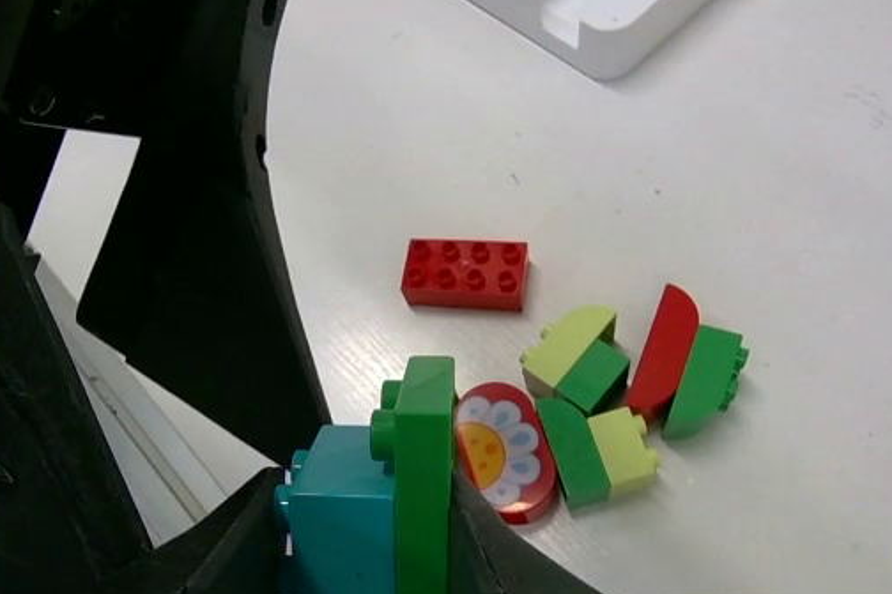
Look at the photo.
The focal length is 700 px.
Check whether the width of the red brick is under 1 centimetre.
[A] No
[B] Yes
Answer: A
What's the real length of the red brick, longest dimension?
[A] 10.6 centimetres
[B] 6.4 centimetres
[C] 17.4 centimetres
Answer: B
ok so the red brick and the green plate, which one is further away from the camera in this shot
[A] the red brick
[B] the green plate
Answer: A
